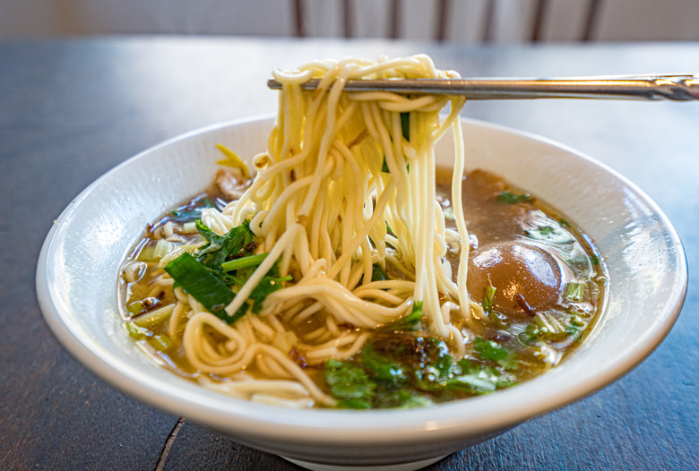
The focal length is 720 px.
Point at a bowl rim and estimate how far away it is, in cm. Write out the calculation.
Pixel: (349, 419)
Edge pixels: (76, 356), (659, 343)
Apparent span = √((659 − 76)² + (356 − 343)²) = 583 px
Actual span ≈ 19.5 cm
Depth = focal length × actual span ÷ apparent span = 720 × 19.5 ÷ 583 = 24.1 cm
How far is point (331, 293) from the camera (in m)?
0.327
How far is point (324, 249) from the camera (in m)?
0.345
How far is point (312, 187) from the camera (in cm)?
33.1
